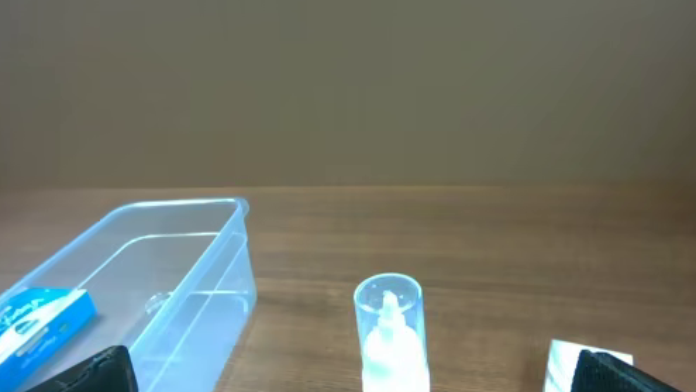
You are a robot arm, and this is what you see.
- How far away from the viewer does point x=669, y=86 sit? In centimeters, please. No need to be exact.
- Approximately 49 centimeters.
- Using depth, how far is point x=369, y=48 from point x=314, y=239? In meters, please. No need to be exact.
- My estimate is 0.24 meters.
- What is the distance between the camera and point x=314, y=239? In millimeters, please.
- I'd say 520 millimeters.
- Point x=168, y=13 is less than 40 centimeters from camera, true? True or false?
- False
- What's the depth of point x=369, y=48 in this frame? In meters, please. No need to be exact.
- Estimated at 0.55 meters.
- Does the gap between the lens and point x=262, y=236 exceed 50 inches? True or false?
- False
